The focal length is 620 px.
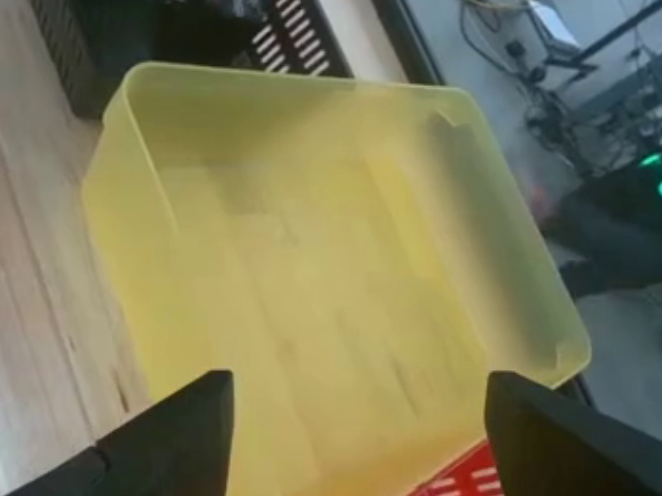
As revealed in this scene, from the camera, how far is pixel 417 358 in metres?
0.37

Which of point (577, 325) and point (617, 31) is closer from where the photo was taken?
point (577, 325)

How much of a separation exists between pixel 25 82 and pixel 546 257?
0.30 m

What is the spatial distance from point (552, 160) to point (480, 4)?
0.87 metres

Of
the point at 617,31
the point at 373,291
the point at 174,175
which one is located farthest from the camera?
the point at 617,31

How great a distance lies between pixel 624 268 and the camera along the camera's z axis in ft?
8.74

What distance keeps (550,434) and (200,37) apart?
32.0cm

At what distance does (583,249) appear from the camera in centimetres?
270.4

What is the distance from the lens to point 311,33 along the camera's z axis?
35.6 cm

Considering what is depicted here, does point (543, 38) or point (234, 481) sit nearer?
point (234, 481)

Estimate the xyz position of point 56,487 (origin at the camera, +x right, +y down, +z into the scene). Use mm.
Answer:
(-29, 25, 61)

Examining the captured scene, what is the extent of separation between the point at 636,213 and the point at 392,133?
2.56 m

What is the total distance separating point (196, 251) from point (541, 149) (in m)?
2.80

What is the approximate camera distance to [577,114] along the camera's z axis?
119.70 inches

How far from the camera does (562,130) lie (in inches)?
118.73

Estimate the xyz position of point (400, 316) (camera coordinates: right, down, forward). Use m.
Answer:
(0.042, 0.042, 0.374)

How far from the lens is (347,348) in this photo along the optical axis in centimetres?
33.3

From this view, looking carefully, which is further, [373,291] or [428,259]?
[428,259]

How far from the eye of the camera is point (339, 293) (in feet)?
1.14

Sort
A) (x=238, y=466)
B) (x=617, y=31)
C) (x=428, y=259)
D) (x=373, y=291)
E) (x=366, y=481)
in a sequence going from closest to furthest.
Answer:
(x=238, y=466), (x=366, y=481), (x=373, y=291), (x=428, y=259), (x=617, y=31)

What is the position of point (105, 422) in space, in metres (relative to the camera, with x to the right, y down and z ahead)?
(-0.088, 0.068, 0.232)

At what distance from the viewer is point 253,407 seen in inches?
10.98

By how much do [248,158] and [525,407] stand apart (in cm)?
26.9
